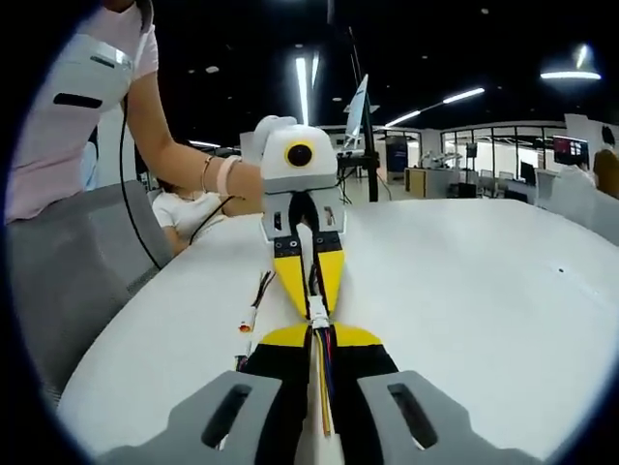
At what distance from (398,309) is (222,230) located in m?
0.412

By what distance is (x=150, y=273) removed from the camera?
9.56 inches

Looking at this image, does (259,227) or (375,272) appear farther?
(259,227)

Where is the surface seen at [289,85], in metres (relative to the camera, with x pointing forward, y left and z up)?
(3.010, 0.494, 2.772)

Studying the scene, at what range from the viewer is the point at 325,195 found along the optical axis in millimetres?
210

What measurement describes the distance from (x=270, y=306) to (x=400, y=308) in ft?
0.387

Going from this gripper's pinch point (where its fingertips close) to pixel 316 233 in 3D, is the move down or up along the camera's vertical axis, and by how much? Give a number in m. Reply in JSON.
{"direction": "up", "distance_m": 0.058}

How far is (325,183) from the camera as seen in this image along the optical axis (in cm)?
20.8

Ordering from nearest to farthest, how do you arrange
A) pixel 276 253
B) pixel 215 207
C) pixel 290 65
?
pixel 276 253 < pixel 215 207 < pixel 290 65

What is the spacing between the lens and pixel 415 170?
4.240 metres

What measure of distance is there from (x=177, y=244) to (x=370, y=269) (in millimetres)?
768

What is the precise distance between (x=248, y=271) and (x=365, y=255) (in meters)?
0.154

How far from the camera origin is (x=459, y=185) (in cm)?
358.8

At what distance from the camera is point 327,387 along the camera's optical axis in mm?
86

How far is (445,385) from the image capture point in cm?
8.1

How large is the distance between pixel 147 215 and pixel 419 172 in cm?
490.1

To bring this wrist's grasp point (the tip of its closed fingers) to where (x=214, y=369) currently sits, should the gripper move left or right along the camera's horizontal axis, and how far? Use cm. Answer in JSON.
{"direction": "left", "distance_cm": 8.3}

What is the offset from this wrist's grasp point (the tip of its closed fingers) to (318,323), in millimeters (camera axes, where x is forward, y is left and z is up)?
(0, 10, -2)

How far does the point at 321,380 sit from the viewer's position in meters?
0.092

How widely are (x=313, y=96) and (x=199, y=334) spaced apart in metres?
4.715

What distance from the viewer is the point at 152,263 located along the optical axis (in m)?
0.254

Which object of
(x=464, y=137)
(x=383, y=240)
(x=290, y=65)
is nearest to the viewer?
(x=383, y=240)

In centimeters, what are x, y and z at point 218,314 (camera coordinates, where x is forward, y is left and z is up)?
(16.9, 9.3, -7.4)

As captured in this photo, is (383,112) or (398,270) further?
(383,112)

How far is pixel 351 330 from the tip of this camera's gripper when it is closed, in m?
0.025

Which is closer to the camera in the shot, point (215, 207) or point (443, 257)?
point (443, 257)

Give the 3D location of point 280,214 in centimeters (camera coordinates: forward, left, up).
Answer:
(19.8, 3.6, 2.1)
